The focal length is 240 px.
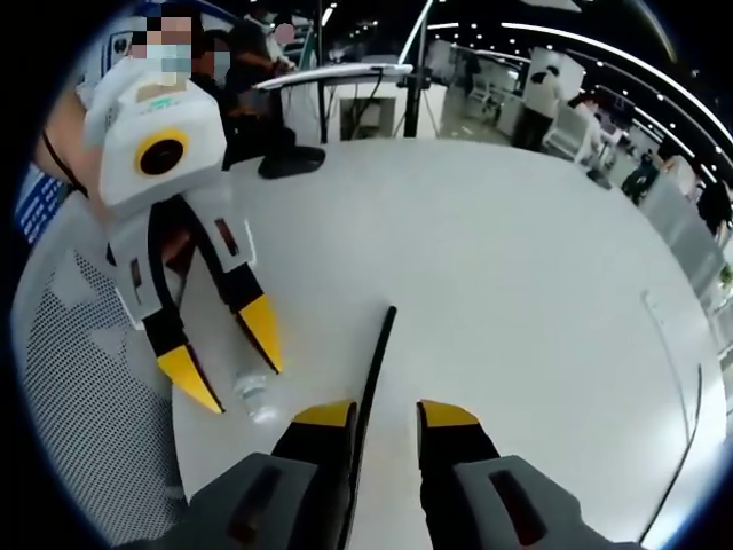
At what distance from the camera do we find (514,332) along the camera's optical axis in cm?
17.4

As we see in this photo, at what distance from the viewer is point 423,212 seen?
26.1cm

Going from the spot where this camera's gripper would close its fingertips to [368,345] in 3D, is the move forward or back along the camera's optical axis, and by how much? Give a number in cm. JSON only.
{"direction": "forward", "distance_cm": 4.1}

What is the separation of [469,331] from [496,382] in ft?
0.147

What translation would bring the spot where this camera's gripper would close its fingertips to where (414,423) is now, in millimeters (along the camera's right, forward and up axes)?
(19, 9, -26)

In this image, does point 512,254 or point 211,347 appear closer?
point 211,347

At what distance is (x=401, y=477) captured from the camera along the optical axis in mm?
112

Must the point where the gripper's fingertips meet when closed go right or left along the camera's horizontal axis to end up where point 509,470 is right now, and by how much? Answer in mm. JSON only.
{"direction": "right", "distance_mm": 32}

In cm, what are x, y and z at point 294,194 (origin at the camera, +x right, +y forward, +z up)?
(-10.3, 27.8, 11.4)

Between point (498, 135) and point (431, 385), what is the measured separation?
3.881 m

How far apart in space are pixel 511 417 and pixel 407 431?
0.076 m

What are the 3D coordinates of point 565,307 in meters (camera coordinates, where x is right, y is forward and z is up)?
(0.189, 0.190, -0.023)

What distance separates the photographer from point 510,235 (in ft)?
0.814

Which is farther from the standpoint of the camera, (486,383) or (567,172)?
(567,172)

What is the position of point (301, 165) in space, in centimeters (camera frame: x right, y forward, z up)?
(-10.4, 29.7, 16.6)

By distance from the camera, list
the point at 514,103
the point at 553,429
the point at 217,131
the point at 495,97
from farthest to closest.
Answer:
the point at 495,97 → the point at 514,103 → the point at 553,429 → the point at 217,131

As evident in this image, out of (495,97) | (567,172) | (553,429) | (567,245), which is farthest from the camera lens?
(495,97)

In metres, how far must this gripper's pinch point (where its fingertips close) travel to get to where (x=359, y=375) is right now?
0.032

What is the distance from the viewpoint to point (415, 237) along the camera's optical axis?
234mm

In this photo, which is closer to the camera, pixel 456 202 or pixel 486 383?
pixel 486 383

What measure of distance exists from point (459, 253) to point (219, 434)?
0.255 metres

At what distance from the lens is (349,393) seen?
0.145 metres

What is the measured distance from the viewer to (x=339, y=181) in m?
0.296

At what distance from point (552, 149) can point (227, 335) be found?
297.4 cm

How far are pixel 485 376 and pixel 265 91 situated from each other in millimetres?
487

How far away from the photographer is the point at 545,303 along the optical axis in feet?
0.632

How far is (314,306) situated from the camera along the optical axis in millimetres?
184
